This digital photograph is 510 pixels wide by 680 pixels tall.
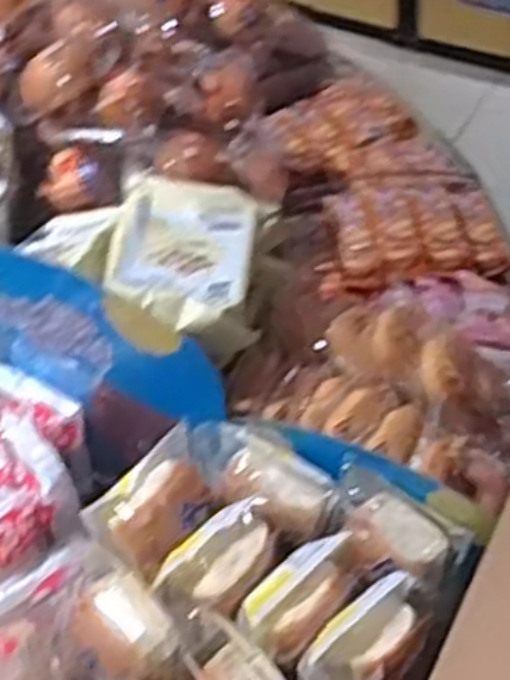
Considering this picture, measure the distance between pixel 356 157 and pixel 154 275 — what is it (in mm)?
472

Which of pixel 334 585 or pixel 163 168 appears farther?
pixel 163 168

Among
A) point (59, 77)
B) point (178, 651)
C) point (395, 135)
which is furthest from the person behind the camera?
point (395, 135)

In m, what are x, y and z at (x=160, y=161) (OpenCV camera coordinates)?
(-0.089, -0.167, 0.978)

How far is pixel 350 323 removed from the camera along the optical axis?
89.1cm

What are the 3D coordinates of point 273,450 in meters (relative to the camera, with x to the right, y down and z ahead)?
(0.015, 0.085, 0.768)

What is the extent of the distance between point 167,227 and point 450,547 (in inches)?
13.49

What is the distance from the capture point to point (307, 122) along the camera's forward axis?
127.8 centimetres

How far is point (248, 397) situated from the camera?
0.85m

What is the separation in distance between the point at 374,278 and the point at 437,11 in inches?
69.14

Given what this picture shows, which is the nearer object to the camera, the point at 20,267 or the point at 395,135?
the point at 20,267

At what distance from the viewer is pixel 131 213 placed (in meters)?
0.84

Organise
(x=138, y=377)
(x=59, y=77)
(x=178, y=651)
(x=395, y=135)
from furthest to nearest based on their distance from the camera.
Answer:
(x=395, y=135)
(x=59, y=77)
(x=138, y=377)
(x=178, y=651)

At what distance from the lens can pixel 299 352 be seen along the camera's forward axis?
87.0 centimetres

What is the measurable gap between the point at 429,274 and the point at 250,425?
0.35 meters

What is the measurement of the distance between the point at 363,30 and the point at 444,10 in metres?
0.23

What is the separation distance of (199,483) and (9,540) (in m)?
0.17

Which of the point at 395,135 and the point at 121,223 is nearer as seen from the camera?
the point at 121,223

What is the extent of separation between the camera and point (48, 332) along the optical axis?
0.86 meters

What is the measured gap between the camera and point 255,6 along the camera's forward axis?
1.21 meters

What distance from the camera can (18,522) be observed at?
819 millimetres

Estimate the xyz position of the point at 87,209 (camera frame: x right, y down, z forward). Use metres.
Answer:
(-0.159, -0.123, 0.984)

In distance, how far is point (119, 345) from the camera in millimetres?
814
